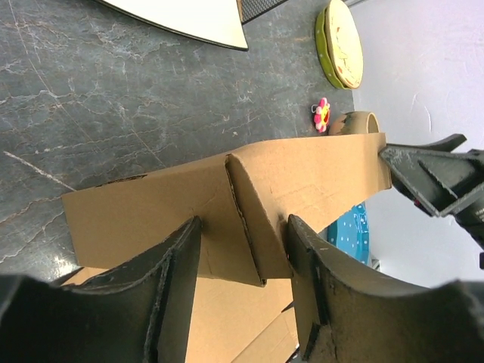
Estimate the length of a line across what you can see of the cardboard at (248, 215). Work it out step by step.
Real size ≈ 30.4 cm
Opposite edges: (79, 260), (389, 179)
Apparent size = √((389 - 79)² + (260 - 179)²) = 320 px
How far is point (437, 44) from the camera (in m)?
0.694
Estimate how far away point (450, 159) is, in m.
0.280
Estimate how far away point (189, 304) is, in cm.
11.8
